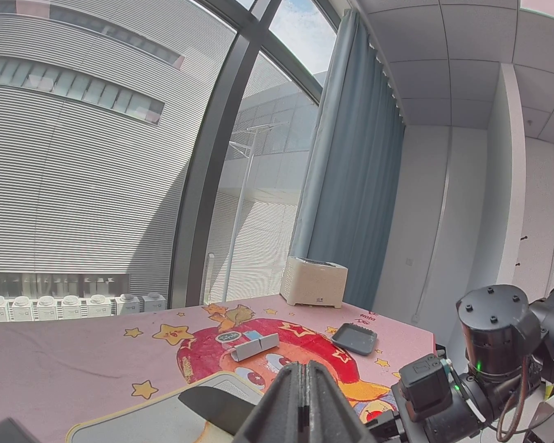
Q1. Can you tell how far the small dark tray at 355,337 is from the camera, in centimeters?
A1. It's roughly 50.4 centimeters from the lens.

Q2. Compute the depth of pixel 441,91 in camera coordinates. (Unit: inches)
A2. Estimated at 73.7 inches.

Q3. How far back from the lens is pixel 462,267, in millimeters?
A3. Somewhere near 2046 millimeters.

